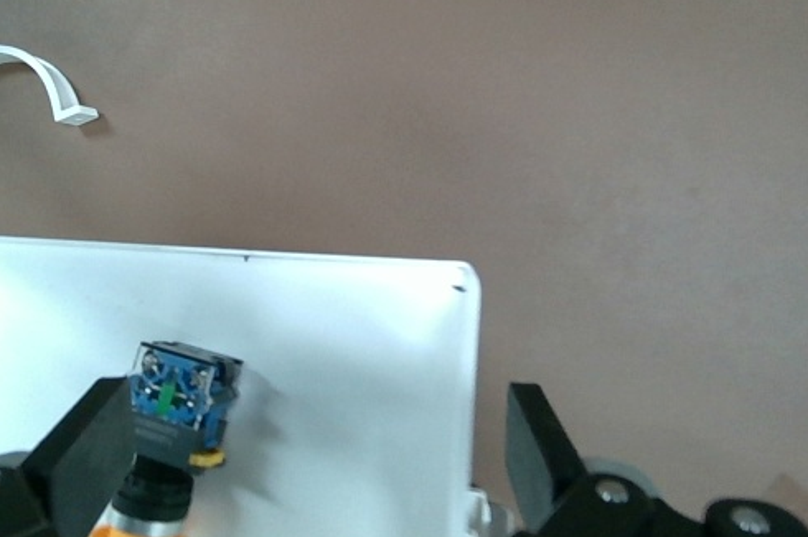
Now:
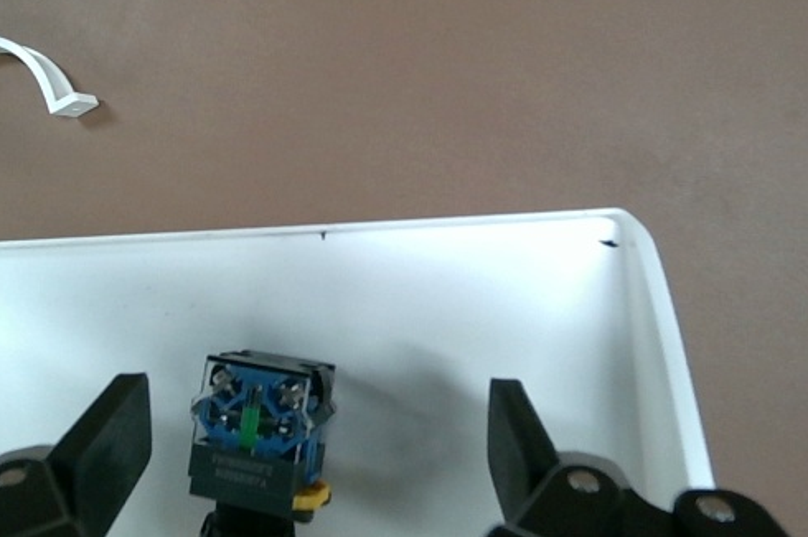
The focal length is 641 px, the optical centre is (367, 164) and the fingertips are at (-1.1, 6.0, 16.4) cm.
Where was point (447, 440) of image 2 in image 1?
[321, 426]
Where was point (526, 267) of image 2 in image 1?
[394, 300]
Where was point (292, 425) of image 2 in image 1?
[196, 401]
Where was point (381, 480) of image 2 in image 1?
[269, 452]
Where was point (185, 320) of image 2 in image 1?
[133, 313]
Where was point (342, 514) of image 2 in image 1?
[233, 475]
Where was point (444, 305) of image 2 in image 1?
[329, 322]
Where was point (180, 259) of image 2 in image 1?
[134, 265]
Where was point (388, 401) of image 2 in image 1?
[280, 392]
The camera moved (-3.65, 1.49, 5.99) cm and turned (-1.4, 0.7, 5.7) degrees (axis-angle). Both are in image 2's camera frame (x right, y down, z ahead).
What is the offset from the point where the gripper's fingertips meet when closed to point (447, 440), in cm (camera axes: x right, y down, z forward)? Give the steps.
In image 1: (321, 426)
Lens distortion: small
With the camera's turn undone = (321, 426) rotated by (1.4, -0.7, -5.7) degrees = (339, 412)
Shift in x = 339 - 447 = -108 px
Pixels from centre = 339 - 367 = -28 px
Depth = (focal length × move right - pixels from centre × move ahead) / shift = (641 × (-3.65) - (-28) × 5.99) / (-108) = (-2339.65 - (-167.72)) / (-108) = -2171.93 / (-108) = 20.1 cm
Right of the camera = (x - centre x) × depth / focal length = (447 - 367) × 20.1 / 641 = 2.5 cm
Down from the camera = (y - centre y) × depth / focal length = (440 - 164) × 20.1 / 641 = 8.7 cm
From the fingertips = (right, down, depth) - fingertips = (2.5, 8.7, 20.1) - (-1.1, 6.0, 16.4) = (3.6, 2.7, 3.7) cm
If I closed now, would that point be between the fingertips? no
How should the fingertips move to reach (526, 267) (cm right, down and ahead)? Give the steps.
In image 1: (394, 300)
Lens distortion: small
With the camera's turn undone = (394, 300) rotated by (1.4, -0.7, -5.7) degrees = (399, 281)
Shift in x = 399 - 526 = -127 px
Pixels from centre = 399 - 367 = 32 px
Depth = (focal length × move right - pixels from centre × move ahead) / shift = (641 × (-3.65) - 32 × 5.99) / (-127) = (-2339.65 - 191.68) / (-127) = -2531.33 / (-127) = 19.9 cm
Right of the camera = (x - centre x) × depth / focal length = (526 - 367) × 19.9 / 641 = 4.9 cm
Down from the camera = (y - centre y) × depth / focal length = (267 - 164) × 19.9 / 641 = 3.2 cm
From the fingertips = (right, down, depth) - fingertips = (4.9, 3.2, 19.9) - (-1.1, 6.0, 16.4) = (6.0, -2.8, 3.5) cm
If I closed now, would that point be between the fingertips? no
